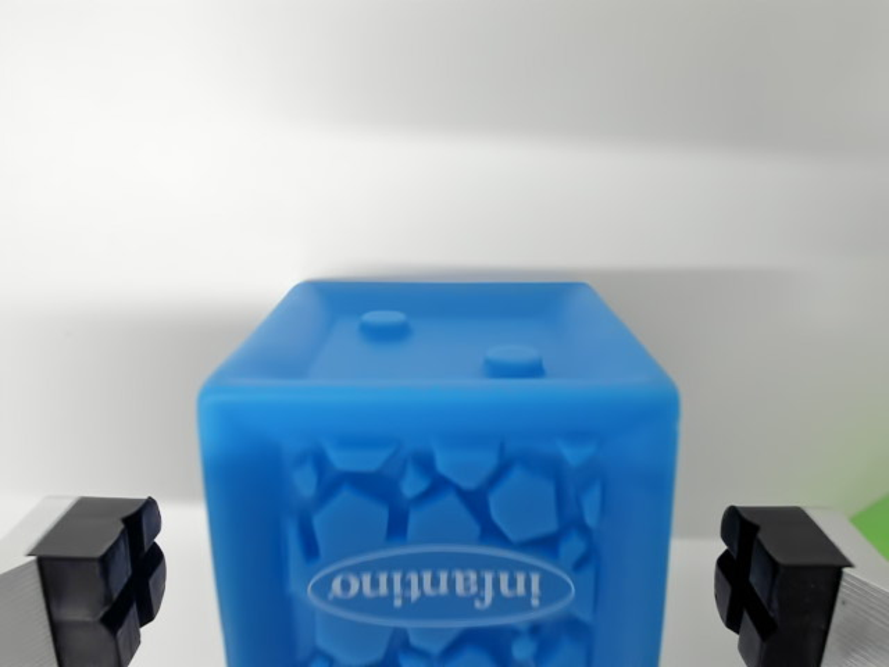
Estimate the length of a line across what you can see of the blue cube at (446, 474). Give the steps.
True span ~ 5.3 cm
Edge pixels: (204, 474), (674, 474)
Apparent span = 674 - 204 = 470 px
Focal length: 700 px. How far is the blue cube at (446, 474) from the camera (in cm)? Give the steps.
Depth = focal length * true span / apparent span = 700 * 5.3 / 470 = 7.9 cm
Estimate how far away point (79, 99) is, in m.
0.119
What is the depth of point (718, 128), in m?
0.119
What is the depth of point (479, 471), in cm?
8.1
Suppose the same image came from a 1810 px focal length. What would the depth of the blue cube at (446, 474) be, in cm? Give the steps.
Depth = focal length * true span / apparent span = 1810 * 5.3 / 470 = 20.4 cm
